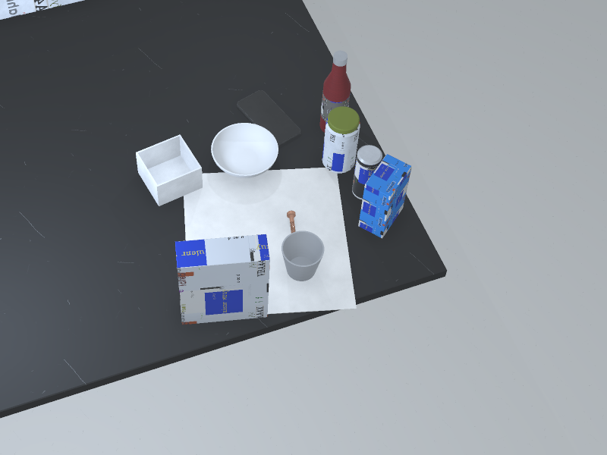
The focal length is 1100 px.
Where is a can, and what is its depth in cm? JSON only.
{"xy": [365, 167], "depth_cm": 231.8}
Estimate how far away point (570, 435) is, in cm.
293.1
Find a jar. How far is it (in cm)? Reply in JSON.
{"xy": [341, 139], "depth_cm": 234.7}
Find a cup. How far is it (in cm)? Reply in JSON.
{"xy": [302, 254], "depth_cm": 231.4}
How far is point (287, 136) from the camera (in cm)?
249.4
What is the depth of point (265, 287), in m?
2.14
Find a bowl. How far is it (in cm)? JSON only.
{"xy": [244, 150], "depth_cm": 247.0}
